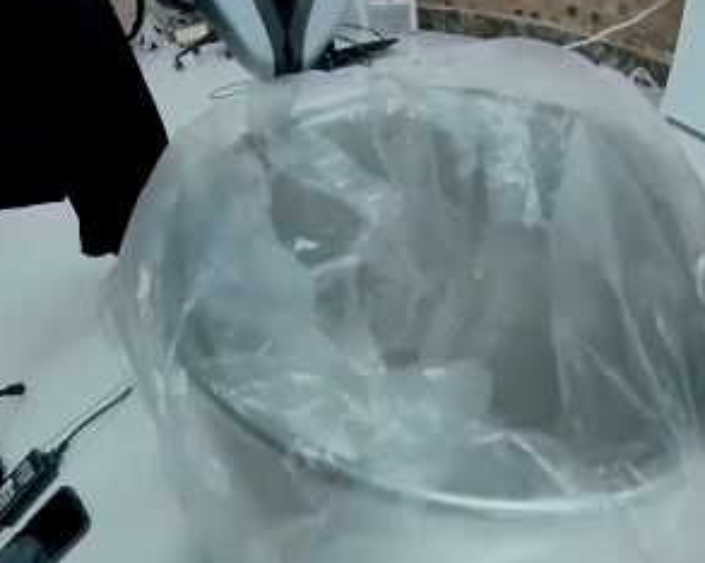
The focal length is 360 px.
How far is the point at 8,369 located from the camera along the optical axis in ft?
1.584

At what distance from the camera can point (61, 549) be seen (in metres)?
0.261

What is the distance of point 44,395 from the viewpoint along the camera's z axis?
0.437 metres

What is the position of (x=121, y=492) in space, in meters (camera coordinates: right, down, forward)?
(-0.279, 0.244, 0.328)

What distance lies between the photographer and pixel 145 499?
0.324 meters

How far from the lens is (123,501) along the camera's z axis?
0.319 metres

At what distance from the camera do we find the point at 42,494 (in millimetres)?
314

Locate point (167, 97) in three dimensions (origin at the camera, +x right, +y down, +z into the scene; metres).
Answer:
(-0.802, -0.911, 1.576)

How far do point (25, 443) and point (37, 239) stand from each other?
68.2 centimetres

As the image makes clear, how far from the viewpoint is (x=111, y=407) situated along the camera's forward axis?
1.371 feet

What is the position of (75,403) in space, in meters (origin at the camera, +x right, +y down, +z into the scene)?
(-0.416, 0.161, 0.425)

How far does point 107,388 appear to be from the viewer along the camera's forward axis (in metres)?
0.442

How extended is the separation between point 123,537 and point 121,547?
0.039 feet

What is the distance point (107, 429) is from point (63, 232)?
0.678m

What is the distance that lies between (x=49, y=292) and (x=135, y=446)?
490mm

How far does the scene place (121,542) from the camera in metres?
0.282
